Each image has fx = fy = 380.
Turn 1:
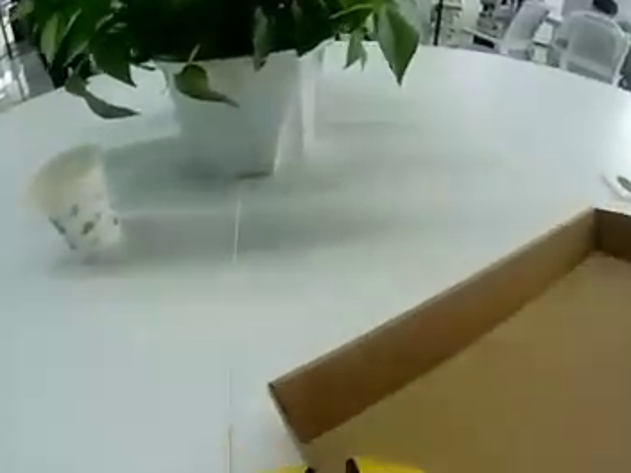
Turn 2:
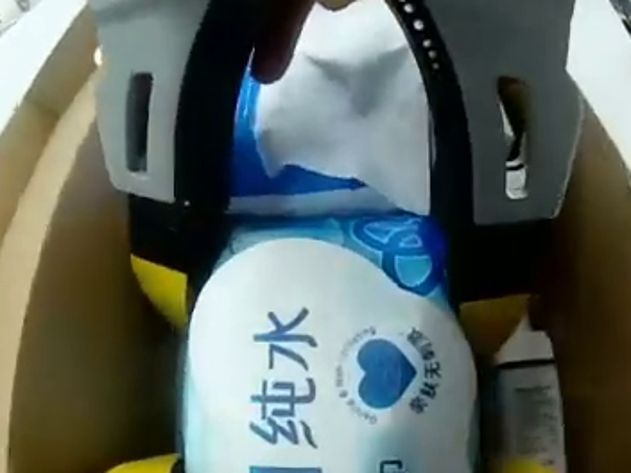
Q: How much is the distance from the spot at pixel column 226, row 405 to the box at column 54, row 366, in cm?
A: 4.6 centimetres
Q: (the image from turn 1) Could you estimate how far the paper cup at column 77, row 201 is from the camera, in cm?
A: 25.3 centimetres
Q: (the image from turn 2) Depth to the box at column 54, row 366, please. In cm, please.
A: 7.3 centimetres
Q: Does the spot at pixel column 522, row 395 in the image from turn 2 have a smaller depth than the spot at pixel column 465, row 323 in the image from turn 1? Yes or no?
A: yes
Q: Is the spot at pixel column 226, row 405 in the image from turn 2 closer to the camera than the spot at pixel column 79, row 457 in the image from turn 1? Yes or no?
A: yes
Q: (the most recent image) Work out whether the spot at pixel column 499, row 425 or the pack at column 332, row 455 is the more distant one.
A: the spot at pixel column 499, row 425
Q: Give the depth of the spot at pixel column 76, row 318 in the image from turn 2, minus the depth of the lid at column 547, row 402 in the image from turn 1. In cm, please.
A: -7.0 centimetres
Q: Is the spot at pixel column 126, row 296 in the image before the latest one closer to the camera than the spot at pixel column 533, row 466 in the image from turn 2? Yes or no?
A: no
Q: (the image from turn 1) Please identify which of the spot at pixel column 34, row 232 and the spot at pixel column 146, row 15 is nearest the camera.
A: the spot at pixel column 146, row 15
